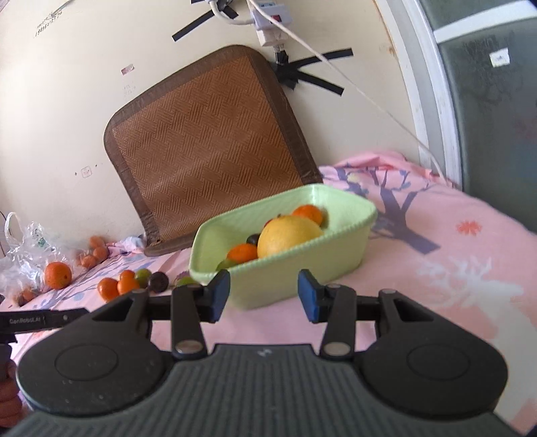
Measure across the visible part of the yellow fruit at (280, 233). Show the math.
Real size ≈ 5.4 cm
Opposite edges: (258, 242), (314, 221)
Size in the image = √((314 - 258)² + (242 - 221)²) = 60 px
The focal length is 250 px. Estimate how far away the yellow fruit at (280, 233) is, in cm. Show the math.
Distance from the camera = focal length × real size / size in the image = 250 × 5.4 / 60 = 22.5 cm
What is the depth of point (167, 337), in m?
0.205
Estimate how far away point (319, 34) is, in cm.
39.9
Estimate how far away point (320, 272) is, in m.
0.206
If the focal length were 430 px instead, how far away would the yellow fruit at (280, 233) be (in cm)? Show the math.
Distance from the camera = focal length × real size / size in the image = 430 × 5.4 / 60 = 38.7 cm
